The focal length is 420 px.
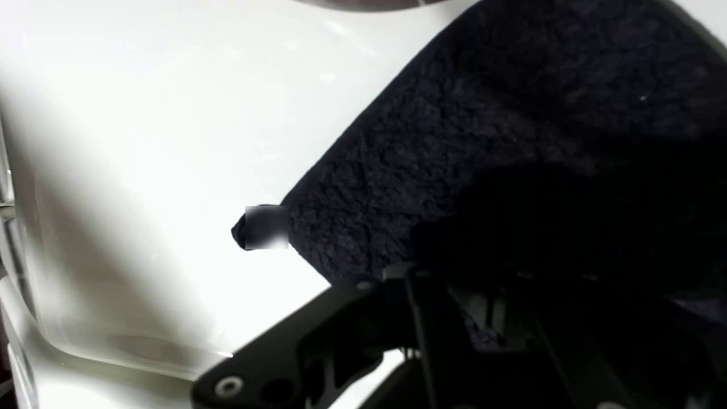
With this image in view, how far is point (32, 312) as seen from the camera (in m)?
0.27

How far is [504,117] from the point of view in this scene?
152mm

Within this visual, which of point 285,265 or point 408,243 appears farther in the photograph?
point 285,265

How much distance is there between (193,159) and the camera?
19.4cm

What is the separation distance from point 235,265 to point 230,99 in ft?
0.26

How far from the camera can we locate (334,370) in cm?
10.8

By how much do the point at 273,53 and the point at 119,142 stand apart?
0.304 feet

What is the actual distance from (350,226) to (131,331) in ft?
0.49

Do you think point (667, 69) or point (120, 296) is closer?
point (667, 69)

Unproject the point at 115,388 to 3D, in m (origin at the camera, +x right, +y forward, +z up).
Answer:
(-0.146, 0.243, -0.105)

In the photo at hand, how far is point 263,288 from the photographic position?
0.20 m

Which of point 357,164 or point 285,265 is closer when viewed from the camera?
point 357,164

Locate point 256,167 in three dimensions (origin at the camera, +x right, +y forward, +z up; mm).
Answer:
(-50, 188, 18)

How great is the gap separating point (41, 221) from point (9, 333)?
12.6 cm

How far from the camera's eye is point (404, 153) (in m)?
0.16

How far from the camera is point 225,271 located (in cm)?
20.7

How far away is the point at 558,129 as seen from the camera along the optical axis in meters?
0.15

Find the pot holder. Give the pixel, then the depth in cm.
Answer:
(398, 159), 16.5 cm
